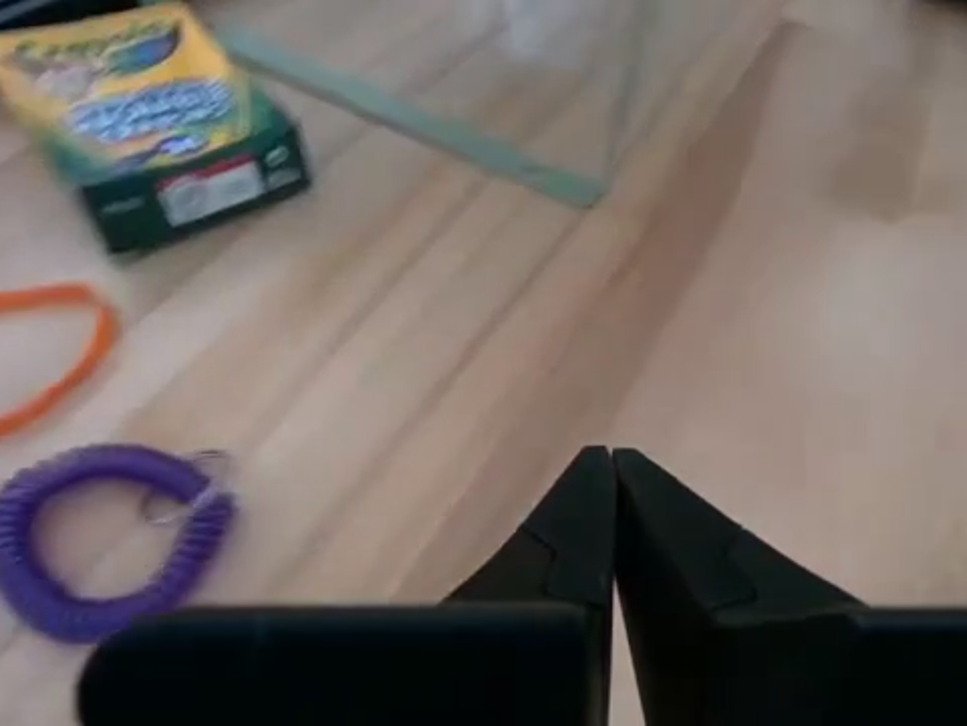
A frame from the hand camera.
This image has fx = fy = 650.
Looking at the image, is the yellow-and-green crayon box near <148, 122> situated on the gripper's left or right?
Left.
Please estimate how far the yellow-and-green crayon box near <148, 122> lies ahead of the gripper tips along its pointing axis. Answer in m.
0.132 m.
